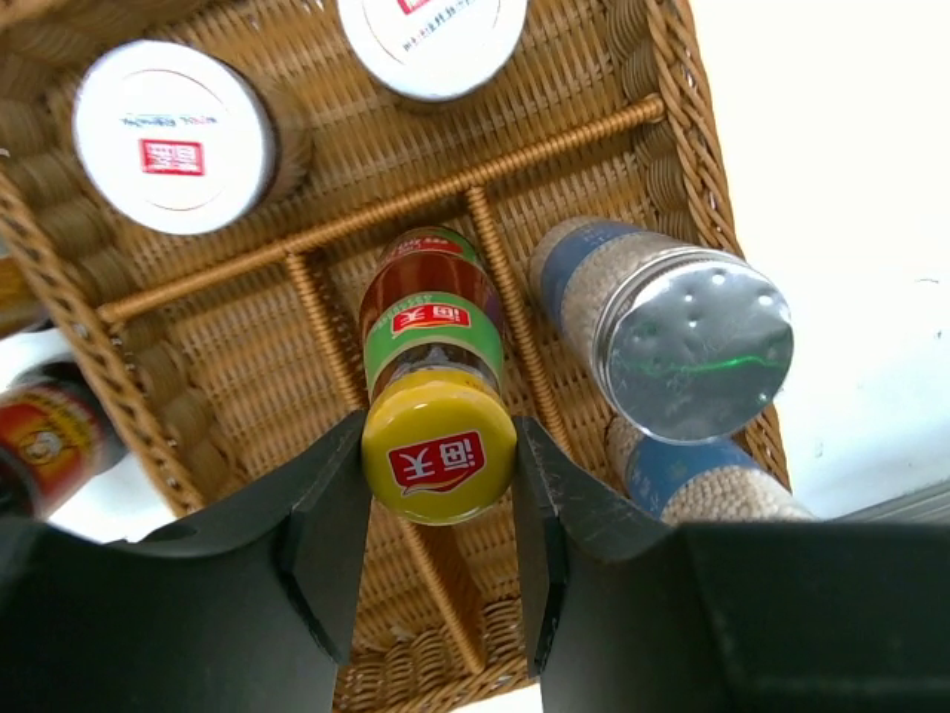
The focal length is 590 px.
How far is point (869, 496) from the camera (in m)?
0.380
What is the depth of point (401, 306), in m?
0.173
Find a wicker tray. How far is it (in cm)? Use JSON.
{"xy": [215, 345], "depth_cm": 31.2}
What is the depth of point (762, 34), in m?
0.288
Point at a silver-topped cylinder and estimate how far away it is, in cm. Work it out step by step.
Location: (680, 333)
Edge pixels: (628, 421), (680, 243)
Apparent size = √((680 − 628)² + (421 − 243)²) = 185 px
Actual size ≈ 5.6 cm
Depth = focal length × actual size ÷ apparent size = 590 × 5.6 ÷ 185 = 17.9 cm
